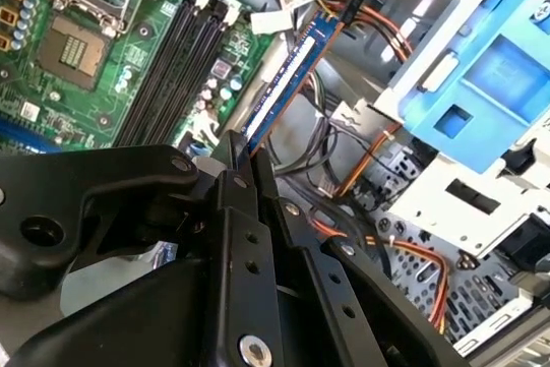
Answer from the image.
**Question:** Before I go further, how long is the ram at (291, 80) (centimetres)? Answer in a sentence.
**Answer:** It's about 5.3 centimeters long.

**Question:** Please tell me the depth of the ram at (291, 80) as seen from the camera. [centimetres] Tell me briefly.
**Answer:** Estimated at 14.9 centimeters.

